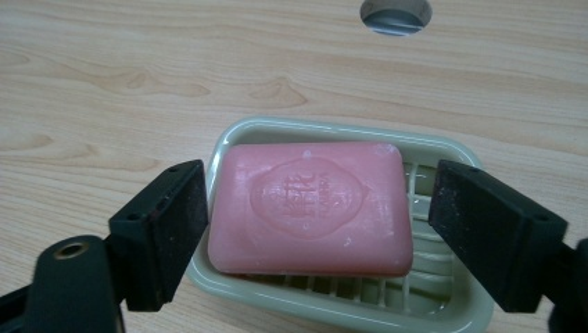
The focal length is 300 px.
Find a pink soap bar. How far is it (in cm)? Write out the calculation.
Position in the image: (311, 218)
Edges: (214, 208), (407, 208)
Apparent size = 407 - 214 = 193 px
Real size ≈ 7.6 cm
Depth = focal length · real size / apparent size = 300 · 7.6 / 193 = 11.8 cm
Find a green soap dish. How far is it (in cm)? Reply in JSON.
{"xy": [431, 301], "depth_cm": 12.0}
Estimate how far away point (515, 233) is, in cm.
6.8
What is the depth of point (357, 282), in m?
0.123
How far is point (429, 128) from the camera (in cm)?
17.3
